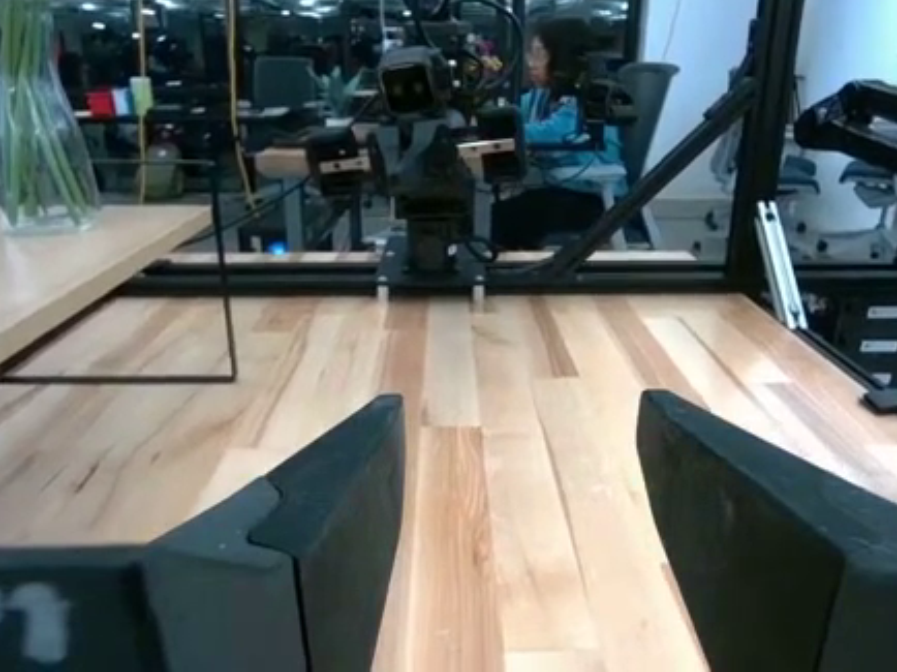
- Is the gap between the fingertips and the vase at (46, 193) smaller than 30 centimetres? Answer yes or no.
- No
